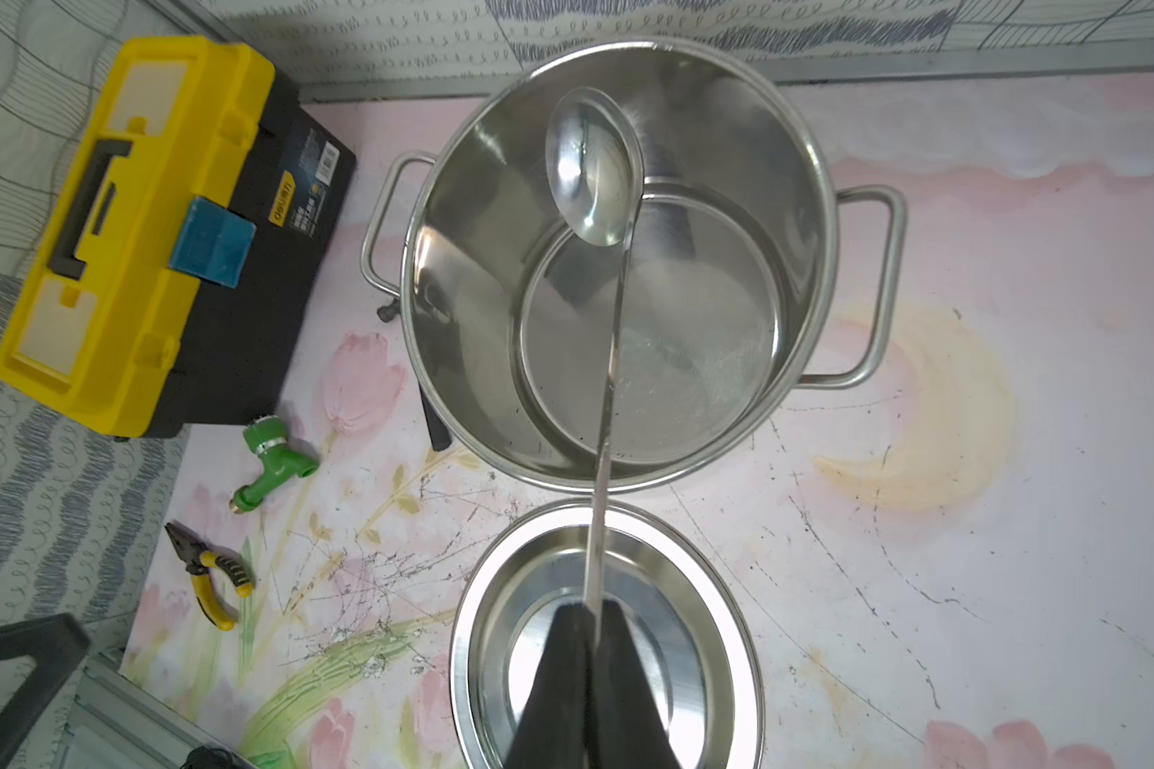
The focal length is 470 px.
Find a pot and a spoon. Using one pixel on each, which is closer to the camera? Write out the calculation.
Pot: at (503, 288), depth ≈ 44.4 cm
Spoon: at (596, 163), depth ≈ 22.8 cm
Depths: 22.8 < 44.4
Closer to the camera: spoon
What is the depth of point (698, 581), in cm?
37.9
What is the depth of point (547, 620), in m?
0.403
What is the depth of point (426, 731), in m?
0.426
